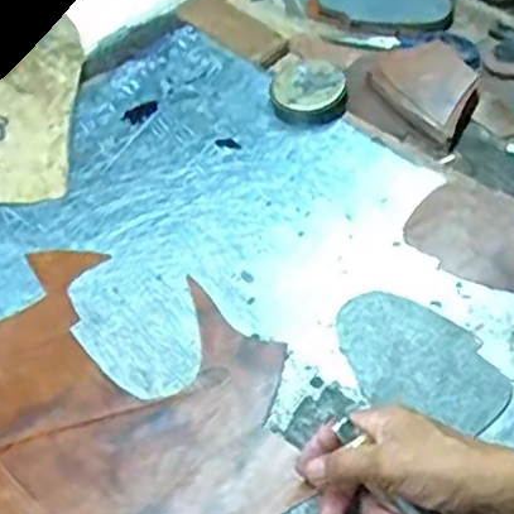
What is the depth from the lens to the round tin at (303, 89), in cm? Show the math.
Opposite edges: (268, 93), (347, 93)
True size across the line of sight ≈ 8.0 cm
Apparent size = 347 - 268 = 79 px
Focal length ≈ 760 px
Distance from the camera = focal length * true size / apparent size = 760 * 8.0 / 79 = 77.0 cm
